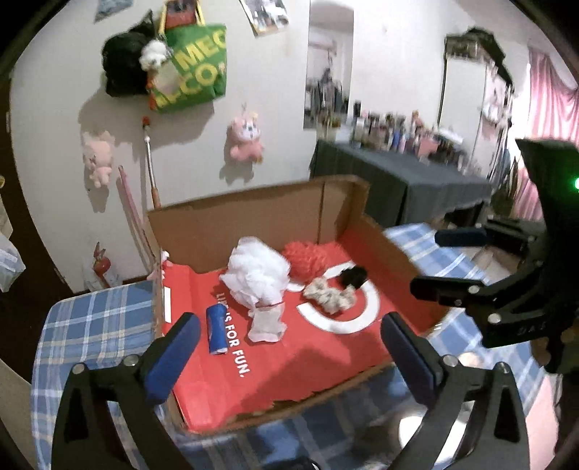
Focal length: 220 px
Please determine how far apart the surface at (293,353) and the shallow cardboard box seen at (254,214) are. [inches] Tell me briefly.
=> Roughly 8.5 in.
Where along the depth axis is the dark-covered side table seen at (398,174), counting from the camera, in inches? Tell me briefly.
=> 30.6 in or so.
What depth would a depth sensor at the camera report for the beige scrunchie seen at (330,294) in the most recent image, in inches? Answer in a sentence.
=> I'd estimate 12.6 in.
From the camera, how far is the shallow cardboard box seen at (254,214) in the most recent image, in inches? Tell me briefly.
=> 13.6 in.
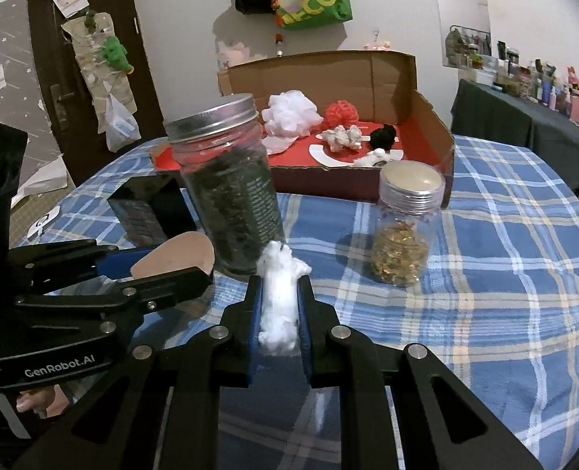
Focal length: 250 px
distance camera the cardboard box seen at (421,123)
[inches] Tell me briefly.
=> Around 11.6 in.
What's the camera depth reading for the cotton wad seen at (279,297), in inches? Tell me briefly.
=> Roughly 4.1 in.
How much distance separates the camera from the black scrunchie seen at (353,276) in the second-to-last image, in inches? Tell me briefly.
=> Maybe 13.7 in.
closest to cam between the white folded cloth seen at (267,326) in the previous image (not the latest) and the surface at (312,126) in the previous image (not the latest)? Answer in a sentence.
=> That would be the white folded cloth seen at (267,326) in the previous image (not the latest).
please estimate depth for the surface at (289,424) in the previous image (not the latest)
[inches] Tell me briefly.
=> Roughly 7.4 in.
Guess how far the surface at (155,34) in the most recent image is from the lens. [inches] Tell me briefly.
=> Approximately 41.5 in.
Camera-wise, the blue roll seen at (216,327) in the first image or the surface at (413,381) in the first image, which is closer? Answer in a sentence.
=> It's the surface at (413,381) in the first image.
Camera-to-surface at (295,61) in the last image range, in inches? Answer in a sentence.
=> I'd estimate 14.9 in.
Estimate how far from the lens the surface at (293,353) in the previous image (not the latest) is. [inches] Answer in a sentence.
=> The camera is 10.5 in from the surface at (293,353) in the previous image (not the latest).
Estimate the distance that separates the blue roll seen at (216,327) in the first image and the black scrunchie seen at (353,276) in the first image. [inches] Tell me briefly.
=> Just about 8.8 in.
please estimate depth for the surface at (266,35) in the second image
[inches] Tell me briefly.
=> Looks like 38.9 in.
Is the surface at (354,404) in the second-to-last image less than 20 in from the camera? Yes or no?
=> yes
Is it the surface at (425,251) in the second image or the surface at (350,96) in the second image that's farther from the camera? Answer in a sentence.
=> It's the surface at (350,96) in the second image.
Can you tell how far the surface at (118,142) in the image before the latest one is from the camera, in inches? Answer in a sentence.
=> The depth is 28.8 in.
